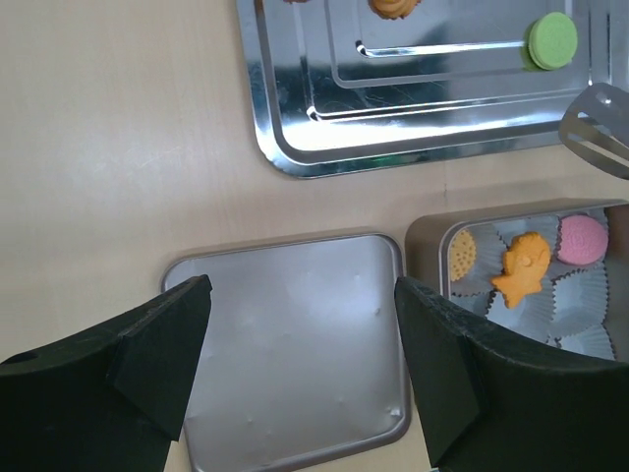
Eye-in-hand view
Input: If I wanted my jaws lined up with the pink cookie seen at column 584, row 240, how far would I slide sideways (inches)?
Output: My estimate is 9.3 in right.
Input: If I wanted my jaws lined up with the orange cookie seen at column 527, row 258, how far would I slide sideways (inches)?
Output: My estimate is 6.8 in right.
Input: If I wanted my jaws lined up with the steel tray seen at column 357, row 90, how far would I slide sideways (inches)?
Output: My estimate is 1.5 in right.
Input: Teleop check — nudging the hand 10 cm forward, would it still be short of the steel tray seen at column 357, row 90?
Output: yep
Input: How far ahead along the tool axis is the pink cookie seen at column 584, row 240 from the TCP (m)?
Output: That'd be 0.126 m.
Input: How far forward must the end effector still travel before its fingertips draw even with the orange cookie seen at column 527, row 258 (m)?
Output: That'd be 0.097 m.
